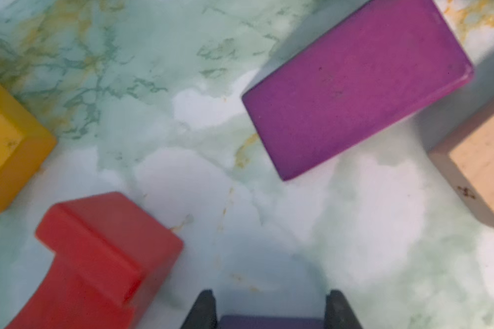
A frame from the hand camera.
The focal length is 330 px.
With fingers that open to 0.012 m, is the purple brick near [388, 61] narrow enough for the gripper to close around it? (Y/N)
N
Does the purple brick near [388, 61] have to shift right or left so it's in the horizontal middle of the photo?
Left
